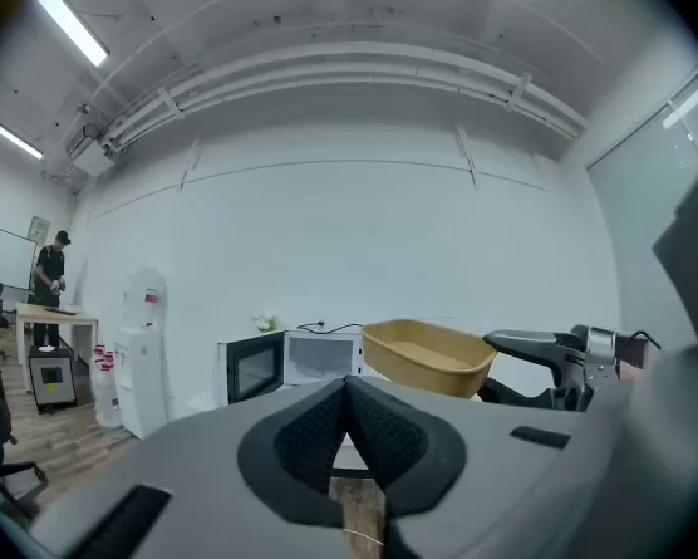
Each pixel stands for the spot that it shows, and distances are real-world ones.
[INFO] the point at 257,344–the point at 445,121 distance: 2.41 m
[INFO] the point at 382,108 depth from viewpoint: 1.53 m
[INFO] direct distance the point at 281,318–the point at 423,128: 2.06 m
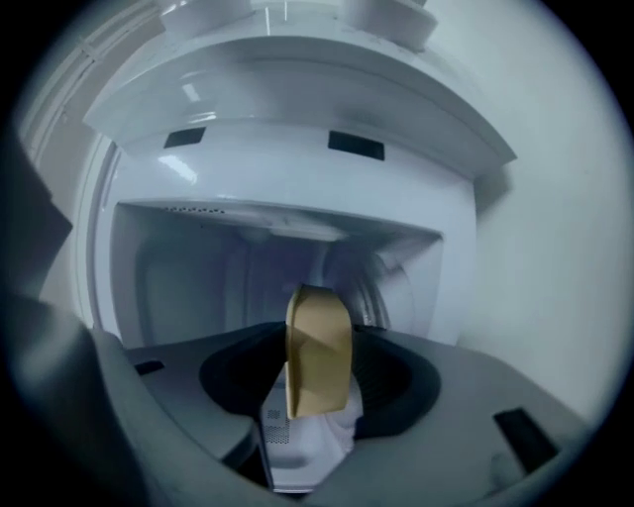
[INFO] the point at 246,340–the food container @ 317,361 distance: 0.05 m
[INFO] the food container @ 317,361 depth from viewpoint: 0.09 m
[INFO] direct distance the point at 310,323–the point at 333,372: 0.04 m
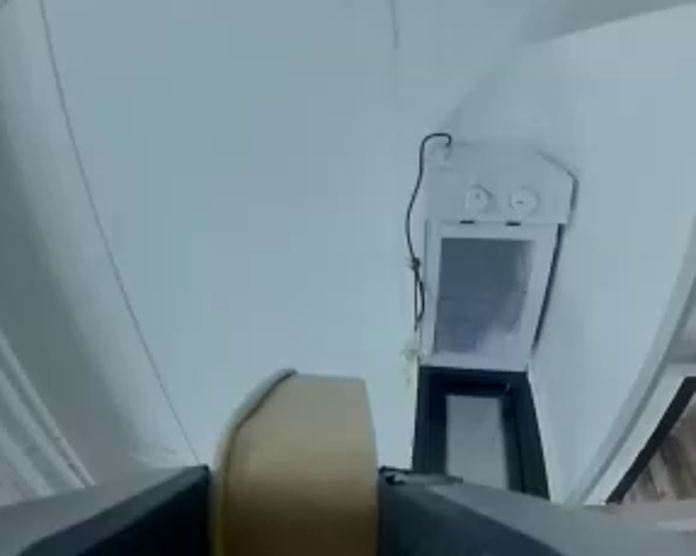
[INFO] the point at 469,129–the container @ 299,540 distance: 0.99 m
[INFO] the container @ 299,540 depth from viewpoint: 0.10 m
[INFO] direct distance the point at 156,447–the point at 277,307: 1.74 m
